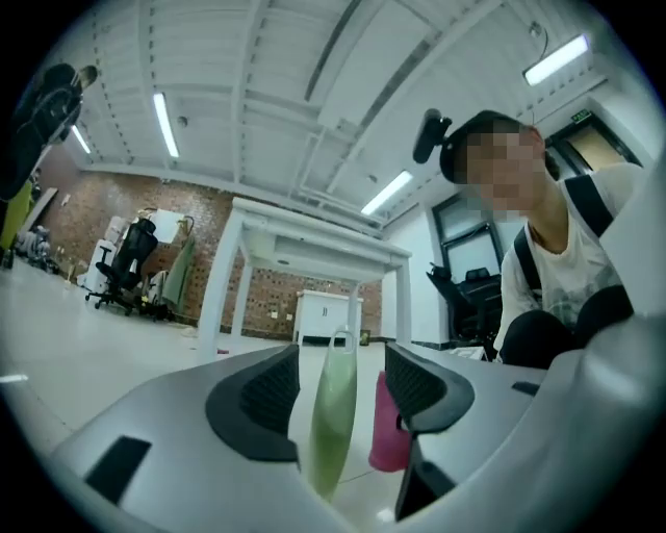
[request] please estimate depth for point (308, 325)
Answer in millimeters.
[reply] 2176 mm
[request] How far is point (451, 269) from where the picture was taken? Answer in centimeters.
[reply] 240.7 cm
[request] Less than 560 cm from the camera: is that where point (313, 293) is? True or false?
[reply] true
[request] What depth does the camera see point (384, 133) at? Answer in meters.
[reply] 1.876 m
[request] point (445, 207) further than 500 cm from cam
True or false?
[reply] false
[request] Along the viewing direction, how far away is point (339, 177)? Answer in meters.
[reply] 2.548 m
